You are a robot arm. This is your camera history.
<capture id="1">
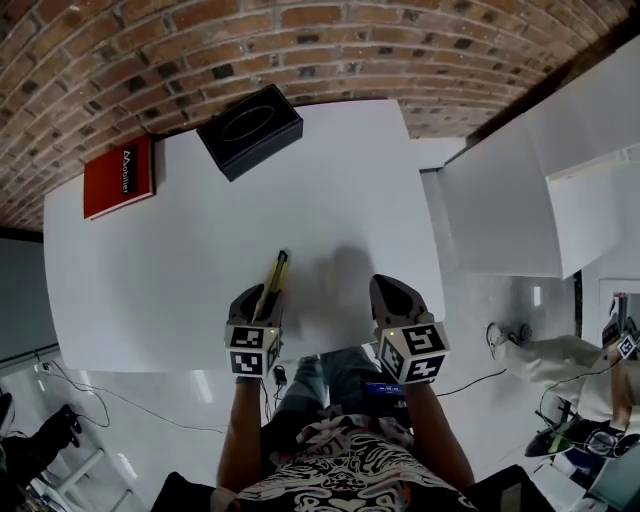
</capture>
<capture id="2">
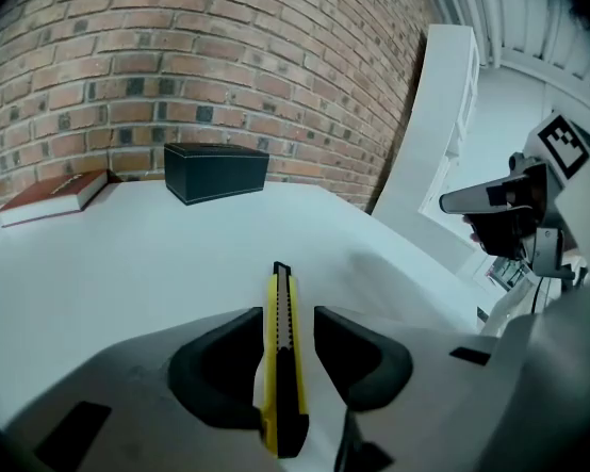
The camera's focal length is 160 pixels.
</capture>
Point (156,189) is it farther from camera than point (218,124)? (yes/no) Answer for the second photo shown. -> no
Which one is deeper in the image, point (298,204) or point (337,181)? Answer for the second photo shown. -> point (337,181)
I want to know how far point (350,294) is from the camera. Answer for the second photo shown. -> 7.2 inches
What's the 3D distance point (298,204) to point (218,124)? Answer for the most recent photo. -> 11.6 inches
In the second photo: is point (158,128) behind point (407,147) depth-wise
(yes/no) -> no
